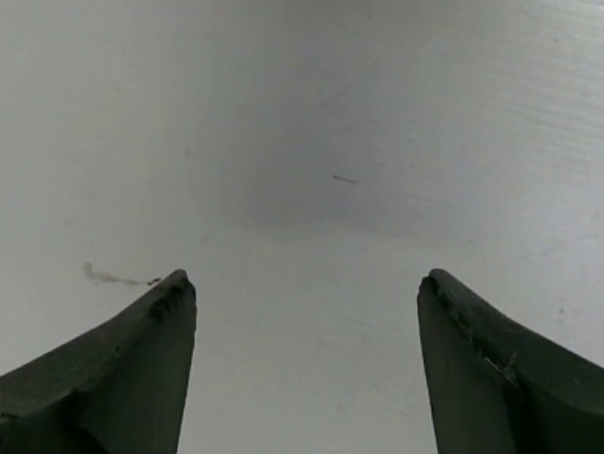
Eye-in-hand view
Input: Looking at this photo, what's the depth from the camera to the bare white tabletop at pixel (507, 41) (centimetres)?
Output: roughly 19.3 cm
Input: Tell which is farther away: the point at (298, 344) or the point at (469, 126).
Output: the point at (298, 344)
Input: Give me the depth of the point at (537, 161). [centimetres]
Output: roughly 20.9 cm
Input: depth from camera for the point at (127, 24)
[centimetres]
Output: roughly 22.0 cm
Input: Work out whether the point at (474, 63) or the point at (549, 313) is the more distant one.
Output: the point at (549, 313)
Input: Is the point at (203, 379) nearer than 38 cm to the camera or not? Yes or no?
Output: yes
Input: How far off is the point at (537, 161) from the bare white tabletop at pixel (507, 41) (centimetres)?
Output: roughly 4.3 cm
